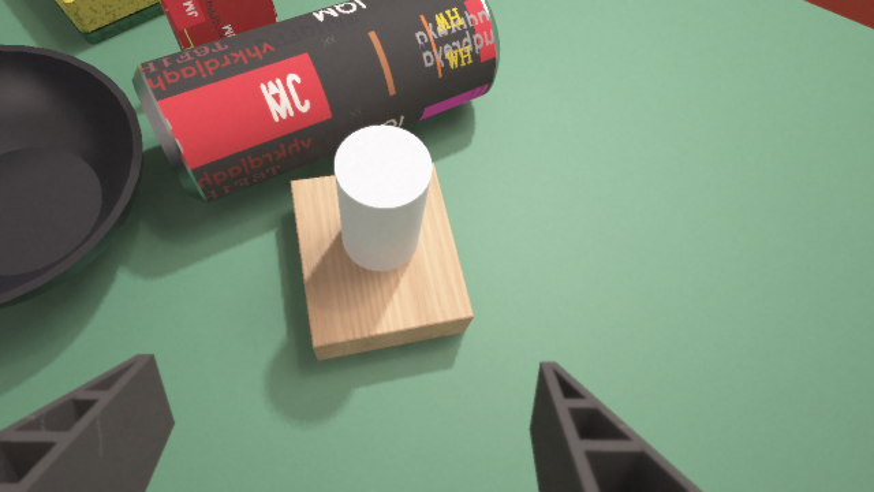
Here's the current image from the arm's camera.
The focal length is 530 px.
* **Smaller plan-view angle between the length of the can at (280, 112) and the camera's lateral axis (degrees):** 30
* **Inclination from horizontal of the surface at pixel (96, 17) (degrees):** 90
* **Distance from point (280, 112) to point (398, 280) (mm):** 71
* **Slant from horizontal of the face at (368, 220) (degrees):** 90
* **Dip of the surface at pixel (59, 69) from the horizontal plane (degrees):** 72
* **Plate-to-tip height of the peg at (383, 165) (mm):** 47
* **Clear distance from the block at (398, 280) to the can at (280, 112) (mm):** 6
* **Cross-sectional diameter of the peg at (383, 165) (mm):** 28
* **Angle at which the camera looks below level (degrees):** 65
